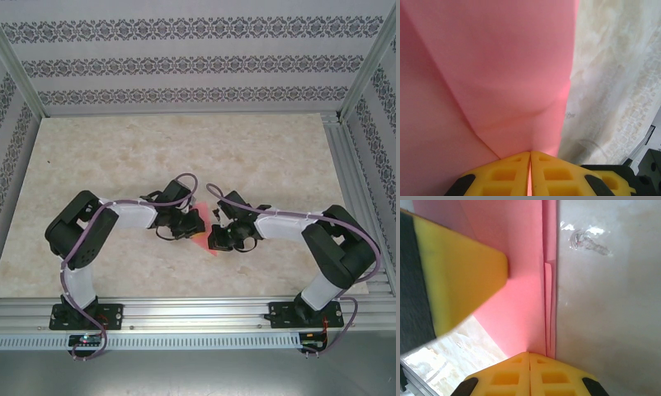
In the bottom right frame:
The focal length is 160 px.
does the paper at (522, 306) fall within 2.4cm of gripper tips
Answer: no
